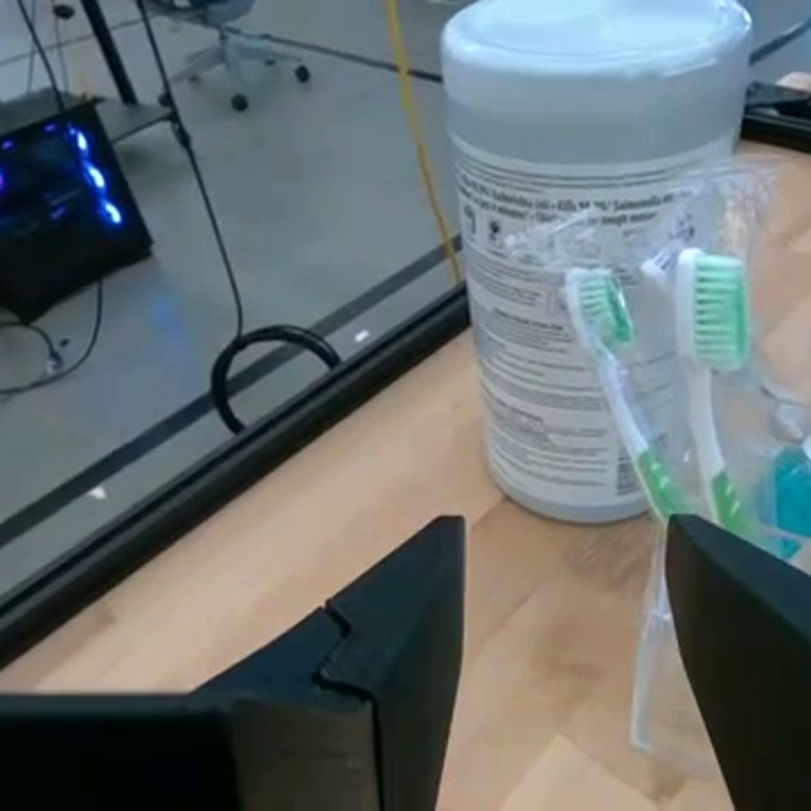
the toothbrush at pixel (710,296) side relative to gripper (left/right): right
